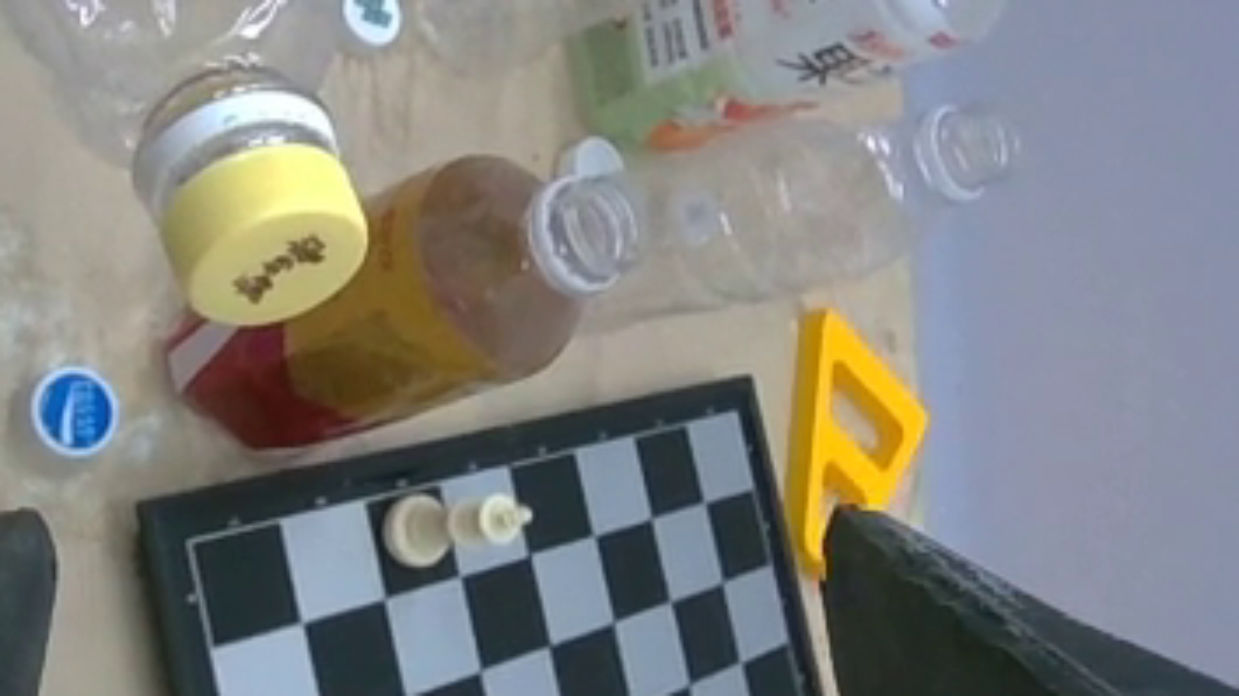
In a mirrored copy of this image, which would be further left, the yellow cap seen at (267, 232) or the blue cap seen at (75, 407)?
the yellow cap
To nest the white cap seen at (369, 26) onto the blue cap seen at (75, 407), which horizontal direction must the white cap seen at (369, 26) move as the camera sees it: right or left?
left
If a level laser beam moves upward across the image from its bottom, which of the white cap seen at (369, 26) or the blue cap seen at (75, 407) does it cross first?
the blue cap
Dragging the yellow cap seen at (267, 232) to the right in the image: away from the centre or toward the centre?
toward the centre
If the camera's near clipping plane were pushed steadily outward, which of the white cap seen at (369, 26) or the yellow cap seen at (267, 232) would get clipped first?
the yellow cap
